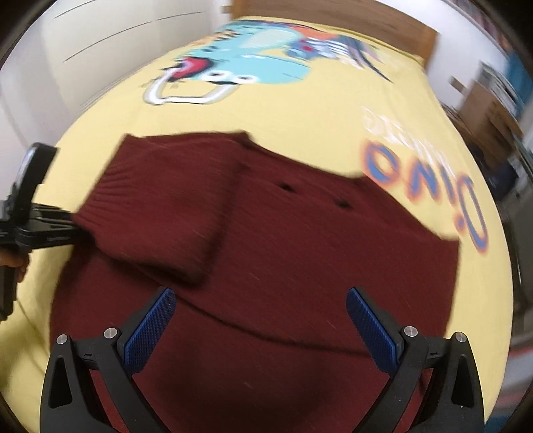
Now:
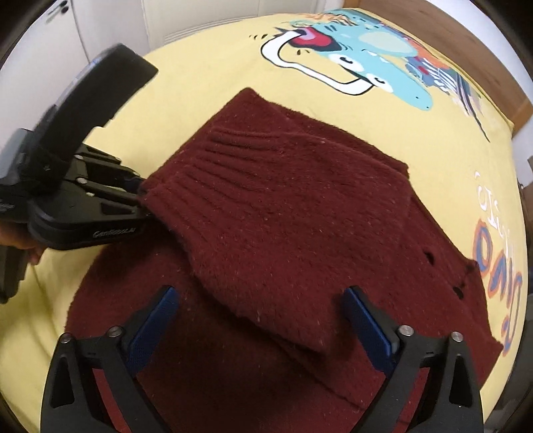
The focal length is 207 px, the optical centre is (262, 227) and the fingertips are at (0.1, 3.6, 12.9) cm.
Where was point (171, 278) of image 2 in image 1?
[104, 269]
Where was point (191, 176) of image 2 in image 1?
[95, 199]
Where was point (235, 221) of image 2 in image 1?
[120, 214]
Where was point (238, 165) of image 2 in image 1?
[119, 183]
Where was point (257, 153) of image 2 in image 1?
[128, 171]
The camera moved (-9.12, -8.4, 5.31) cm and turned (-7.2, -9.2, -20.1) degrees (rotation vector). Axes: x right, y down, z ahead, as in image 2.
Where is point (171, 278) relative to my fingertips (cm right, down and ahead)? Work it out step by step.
Same point in image 1: (104, 269)
Lens distortion: too large to triangulate
Estimated depth ≈ 14.3 cm
Right of the camera ≈ -7.0 cm
Down from the camera ≈ 3.9 cm
From the fingertips = (right, down, depth) - fingertips = (-7.0, 3.9, 14.3) - (0.1, 3.6, 12.9) = (-7.1, 0.3, 1.4) cm
Between the fingers? no
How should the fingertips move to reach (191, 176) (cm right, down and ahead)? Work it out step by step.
Same point in image 1: (95, 199)
Lens distortion: too large to triangulate
Estimated depth ≈ 14.7 cm
Right of the camera ≈ -5.4 cm
Down from the camera ≈ -3.9 cm
From the fingertips = (right, down, depth) - fingertips = (-5.4, -3.9, 14.7) - (0.1, 3.6, 12.9) = (-5.5, -7.5, 1.8) cm
Between the fingers? no
